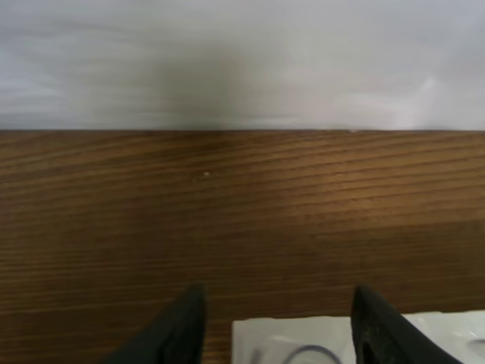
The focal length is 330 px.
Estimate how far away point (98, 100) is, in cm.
22.3
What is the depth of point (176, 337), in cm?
7.2
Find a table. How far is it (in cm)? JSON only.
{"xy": [403, 252], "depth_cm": 22.6}
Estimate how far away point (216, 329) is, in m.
0.196
